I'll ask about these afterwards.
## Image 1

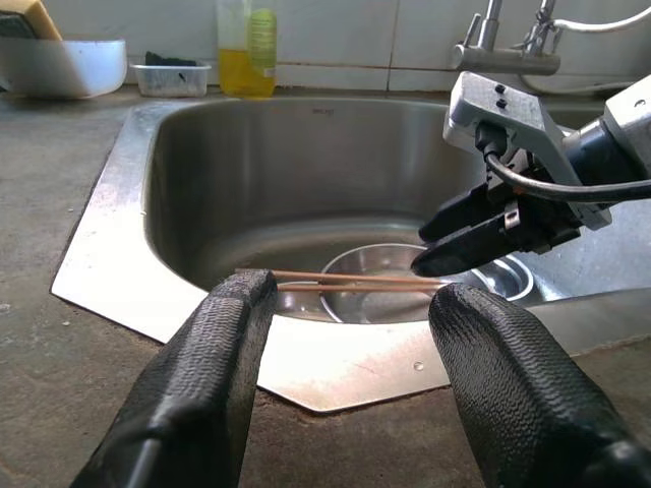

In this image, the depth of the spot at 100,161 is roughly 10.5 inches.
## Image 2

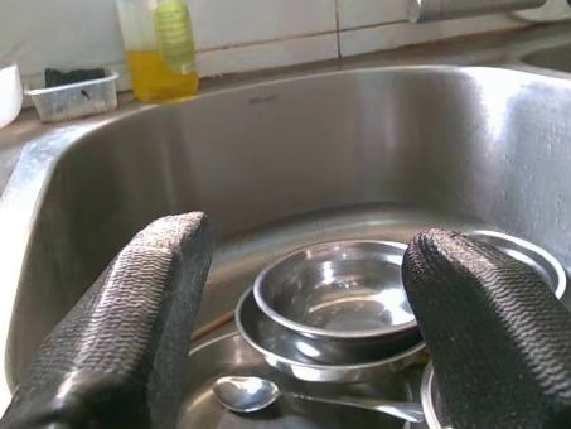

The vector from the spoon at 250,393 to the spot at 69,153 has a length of 9.3 inches.
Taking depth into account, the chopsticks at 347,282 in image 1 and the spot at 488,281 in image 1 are 7.8 inches apart.
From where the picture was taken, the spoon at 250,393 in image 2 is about 15.4 inches away.
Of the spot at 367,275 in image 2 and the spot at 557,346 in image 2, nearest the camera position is the spot at 557,346 in image 2.
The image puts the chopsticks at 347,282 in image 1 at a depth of 17.3 inches.
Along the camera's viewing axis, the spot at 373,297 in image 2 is 17.9 inches out.
